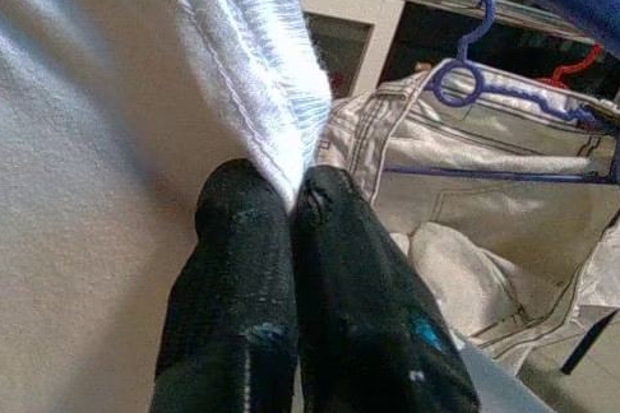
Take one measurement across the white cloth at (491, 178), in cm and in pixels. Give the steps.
Real size: about 25.5 cm
Edge pixels: (407, 78), (597, 305)
Apparent size = sqrt((597 - 407)^2 + (305 - 78)^2) = 296 px
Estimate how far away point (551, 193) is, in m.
0.501
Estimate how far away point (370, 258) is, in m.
0.067
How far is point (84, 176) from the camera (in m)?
0.104
